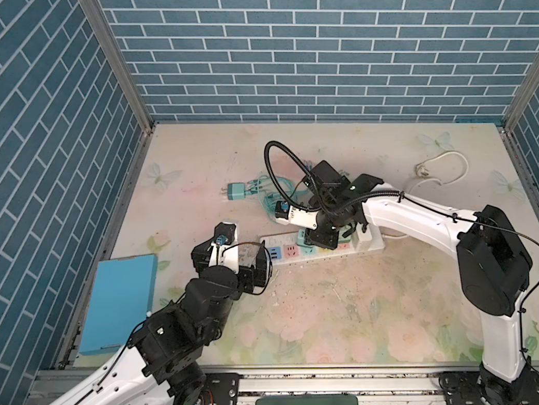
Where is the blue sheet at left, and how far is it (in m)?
(121, 296), 0.850 m
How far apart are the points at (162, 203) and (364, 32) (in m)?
0.724
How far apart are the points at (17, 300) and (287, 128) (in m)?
0.787
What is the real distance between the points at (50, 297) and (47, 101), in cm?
41.9
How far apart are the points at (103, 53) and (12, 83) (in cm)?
35.2
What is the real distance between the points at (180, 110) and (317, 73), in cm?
47.2
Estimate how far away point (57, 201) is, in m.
0.839
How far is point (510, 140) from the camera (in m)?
1.268
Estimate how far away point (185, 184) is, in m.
1.090
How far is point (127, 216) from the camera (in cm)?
101.8
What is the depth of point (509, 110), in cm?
124.5
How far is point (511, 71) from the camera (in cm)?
113.3
